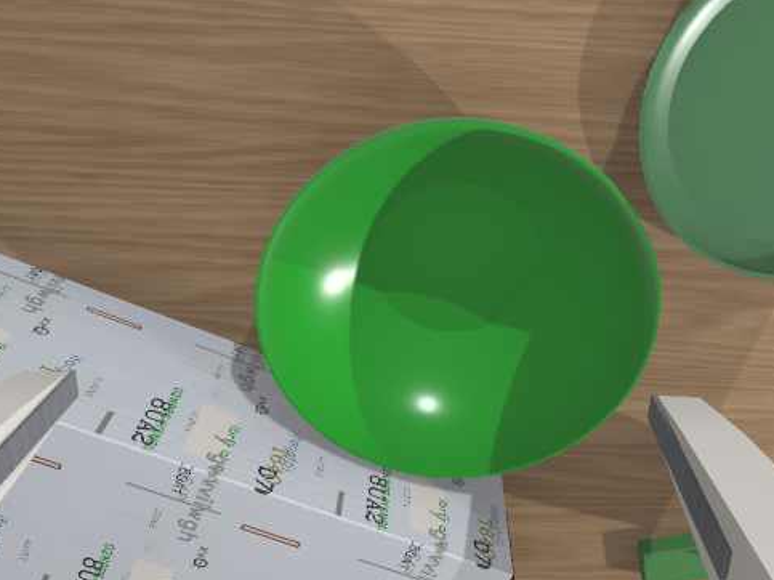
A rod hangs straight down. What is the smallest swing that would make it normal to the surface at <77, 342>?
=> around 90°
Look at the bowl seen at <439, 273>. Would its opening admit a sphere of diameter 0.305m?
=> no
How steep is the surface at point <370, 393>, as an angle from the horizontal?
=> around 53°
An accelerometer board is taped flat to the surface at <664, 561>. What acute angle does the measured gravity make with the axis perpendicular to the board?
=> around 1°
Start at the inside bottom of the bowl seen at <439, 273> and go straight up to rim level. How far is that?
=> around 0.051m
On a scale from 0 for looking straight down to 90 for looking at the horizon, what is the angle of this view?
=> around 28°
